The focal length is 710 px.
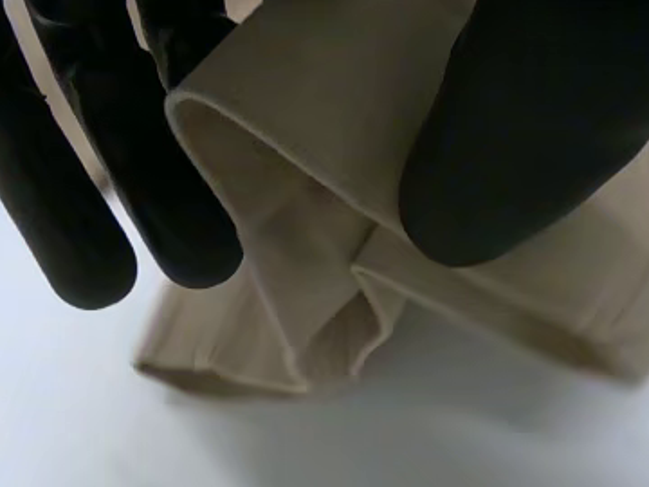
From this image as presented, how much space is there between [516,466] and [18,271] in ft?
0.865

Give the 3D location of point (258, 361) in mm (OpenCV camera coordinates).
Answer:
(-23, 41, 242)

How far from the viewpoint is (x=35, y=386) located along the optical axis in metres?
0.293

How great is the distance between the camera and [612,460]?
0.618ft

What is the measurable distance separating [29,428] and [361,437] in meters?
0.150

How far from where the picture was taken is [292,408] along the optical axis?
0.756ft

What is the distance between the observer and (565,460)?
0.190m

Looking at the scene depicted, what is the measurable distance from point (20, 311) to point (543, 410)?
245mm

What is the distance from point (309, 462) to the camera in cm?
21.6

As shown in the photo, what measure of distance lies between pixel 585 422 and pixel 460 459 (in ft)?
0.114

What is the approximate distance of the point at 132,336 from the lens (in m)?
0.281

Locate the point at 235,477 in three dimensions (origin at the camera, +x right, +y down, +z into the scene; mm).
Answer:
(-29, 77, 226)

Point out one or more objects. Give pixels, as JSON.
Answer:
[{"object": "shorts", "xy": [314, 201]}]

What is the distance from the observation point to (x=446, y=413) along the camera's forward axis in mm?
207

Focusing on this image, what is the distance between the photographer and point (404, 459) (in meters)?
0.205
